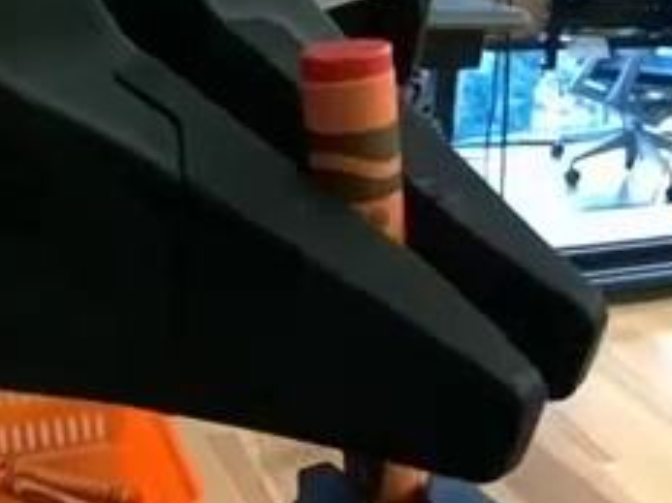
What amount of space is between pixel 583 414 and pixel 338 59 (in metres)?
0.500

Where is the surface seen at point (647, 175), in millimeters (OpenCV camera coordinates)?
(1298, -305, 4013)

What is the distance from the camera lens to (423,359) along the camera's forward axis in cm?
8.4

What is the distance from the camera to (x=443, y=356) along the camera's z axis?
8.3 cm

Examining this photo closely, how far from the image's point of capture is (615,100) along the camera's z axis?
399.1cm

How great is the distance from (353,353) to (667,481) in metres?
0.453

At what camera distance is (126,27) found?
11.7 centimetres

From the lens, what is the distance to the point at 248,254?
0.284 ft

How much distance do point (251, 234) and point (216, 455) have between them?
0.425 meters

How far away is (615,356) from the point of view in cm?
62.2

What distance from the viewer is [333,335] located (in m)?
0.087

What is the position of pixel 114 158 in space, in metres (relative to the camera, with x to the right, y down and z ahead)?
(-0.020, -0.008, 0.087)

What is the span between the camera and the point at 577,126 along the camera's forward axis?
4.072 m

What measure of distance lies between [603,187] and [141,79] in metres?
3.994

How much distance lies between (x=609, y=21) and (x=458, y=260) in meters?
2.483

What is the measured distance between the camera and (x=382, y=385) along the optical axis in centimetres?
8.7

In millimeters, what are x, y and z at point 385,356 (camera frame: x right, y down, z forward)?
(4, 10, 86)
